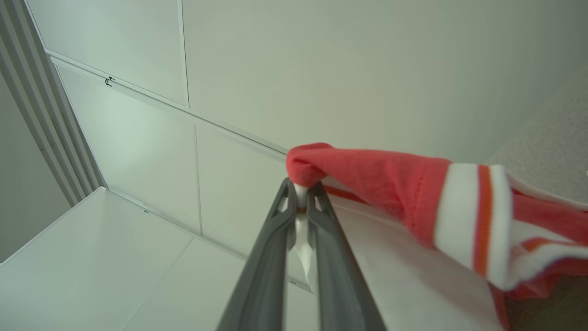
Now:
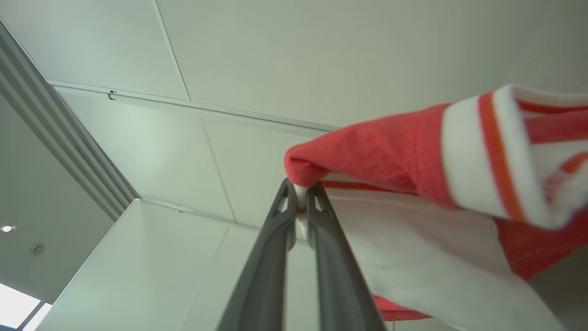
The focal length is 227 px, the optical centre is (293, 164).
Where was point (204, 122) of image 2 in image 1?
[196, 130]
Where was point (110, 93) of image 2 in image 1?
[108, 78]
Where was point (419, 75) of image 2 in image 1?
[407, 138]
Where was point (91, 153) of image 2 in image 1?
[66, 128]
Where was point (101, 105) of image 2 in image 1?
[95, 87]
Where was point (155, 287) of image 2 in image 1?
[98, 287]
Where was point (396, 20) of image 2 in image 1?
[396, 87]
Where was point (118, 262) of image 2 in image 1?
[65, 251]
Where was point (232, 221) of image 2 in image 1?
[198, 232]
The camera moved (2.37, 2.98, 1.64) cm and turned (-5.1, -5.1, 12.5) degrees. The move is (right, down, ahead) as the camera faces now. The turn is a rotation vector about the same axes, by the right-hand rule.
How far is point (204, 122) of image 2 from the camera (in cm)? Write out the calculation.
In image 1: (196, 130)
Lens distortion: small
Without the rotation = (196, 130) rotated by (5.1, 5.1, -12.5) degrees = (211, 130)
Parallax in y = 130 - 122 = 8 px, too small to triangulate
Estimated depth ~ 92.7 cm
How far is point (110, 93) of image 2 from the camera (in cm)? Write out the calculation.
In image 1: (108, 78)
Lens distortion: too large to triangulate
Estimated depth ~ 94.5 cm
